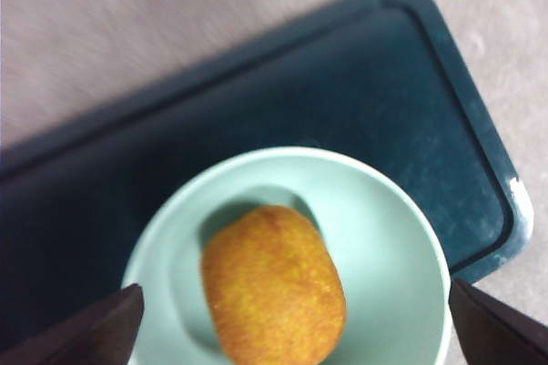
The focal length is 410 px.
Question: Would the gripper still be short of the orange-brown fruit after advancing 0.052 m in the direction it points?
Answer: No.

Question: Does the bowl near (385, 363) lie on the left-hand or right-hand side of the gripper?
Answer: Right.

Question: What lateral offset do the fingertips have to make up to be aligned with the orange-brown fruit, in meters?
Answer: 0.010 m to the left.

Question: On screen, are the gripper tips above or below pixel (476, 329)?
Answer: Above.

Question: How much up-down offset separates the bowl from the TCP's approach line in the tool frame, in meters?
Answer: 0.064 m down.

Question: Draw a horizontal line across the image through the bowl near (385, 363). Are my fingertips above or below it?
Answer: Above.

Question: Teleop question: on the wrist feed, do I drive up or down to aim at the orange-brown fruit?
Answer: Down.

